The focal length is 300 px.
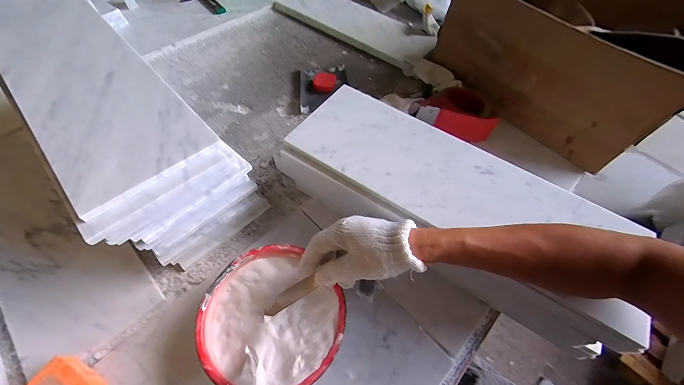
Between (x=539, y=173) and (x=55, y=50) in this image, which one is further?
(x=539, y=173)

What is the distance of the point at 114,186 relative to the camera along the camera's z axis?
31.2 centimetres

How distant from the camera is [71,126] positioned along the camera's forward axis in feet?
1.16

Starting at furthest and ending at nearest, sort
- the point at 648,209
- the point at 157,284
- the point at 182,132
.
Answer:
the point at 648,209
the point at 157,284
the point at 182,132

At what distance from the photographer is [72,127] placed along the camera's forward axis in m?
0.35

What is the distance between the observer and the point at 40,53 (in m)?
0.43

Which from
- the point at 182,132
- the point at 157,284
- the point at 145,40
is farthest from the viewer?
the point at 145,40

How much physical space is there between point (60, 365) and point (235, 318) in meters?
0.19

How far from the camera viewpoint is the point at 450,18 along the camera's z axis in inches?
23.71

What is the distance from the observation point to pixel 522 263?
0.29 metres

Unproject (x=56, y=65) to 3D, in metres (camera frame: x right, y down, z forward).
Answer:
(-0.399, -0.177, 0.419)

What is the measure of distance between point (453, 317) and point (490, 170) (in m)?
0.21

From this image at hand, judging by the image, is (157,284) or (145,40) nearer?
(157,284)

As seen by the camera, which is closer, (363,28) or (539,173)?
(539,173)

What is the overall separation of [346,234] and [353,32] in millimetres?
670

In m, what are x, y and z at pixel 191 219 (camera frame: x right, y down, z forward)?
(-0.195, 0.036, 0.387)

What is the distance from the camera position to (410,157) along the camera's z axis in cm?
40.8

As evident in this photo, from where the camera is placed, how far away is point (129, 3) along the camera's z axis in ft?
2.69

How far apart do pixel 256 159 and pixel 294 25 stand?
19.27 inches

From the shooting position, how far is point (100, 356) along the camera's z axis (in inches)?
14.57

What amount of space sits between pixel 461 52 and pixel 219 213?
1.847 ft

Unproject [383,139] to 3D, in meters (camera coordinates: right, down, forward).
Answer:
(0.059, -0.075, 0.422)

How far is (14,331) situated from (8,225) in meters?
0.17
